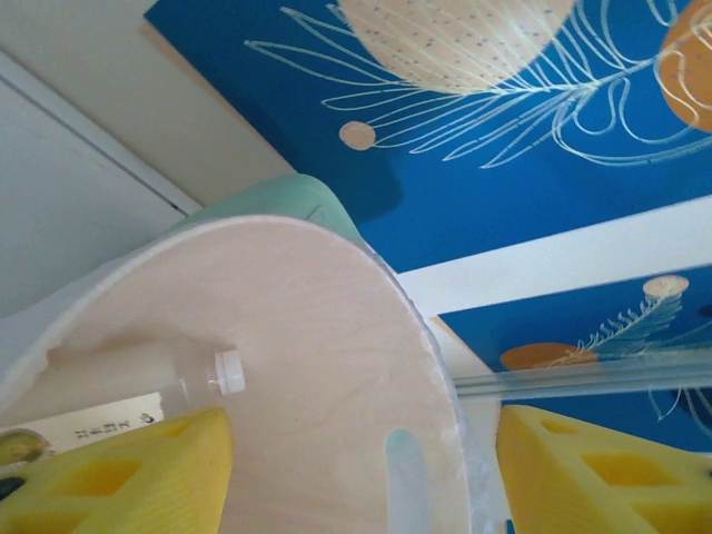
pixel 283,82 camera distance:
0.391 m.
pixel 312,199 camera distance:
0.331 m.
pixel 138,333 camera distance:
0.301 m.
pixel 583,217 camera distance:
0.478 m.
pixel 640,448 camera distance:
0.070 m.
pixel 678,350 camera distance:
0.688 m.
